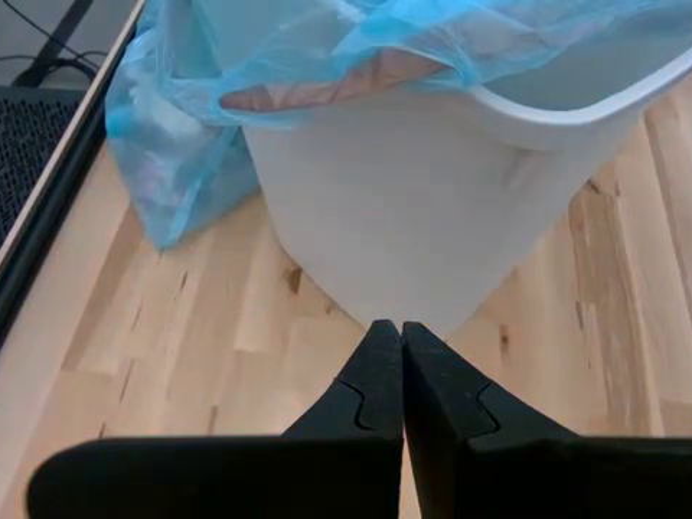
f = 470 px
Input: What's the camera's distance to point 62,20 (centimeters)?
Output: Roughly 186.6cm.
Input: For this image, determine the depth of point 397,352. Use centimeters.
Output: 8.6cm, roughly.
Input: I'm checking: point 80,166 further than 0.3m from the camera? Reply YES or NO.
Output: YES
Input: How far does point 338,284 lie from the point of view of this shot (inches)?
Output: 14.1in or so.
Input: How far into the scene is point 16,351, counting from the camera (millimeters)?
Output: Point 16,351 sits about 383mm away.
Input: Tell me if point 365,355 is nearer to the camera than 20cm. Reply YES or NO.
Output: YES
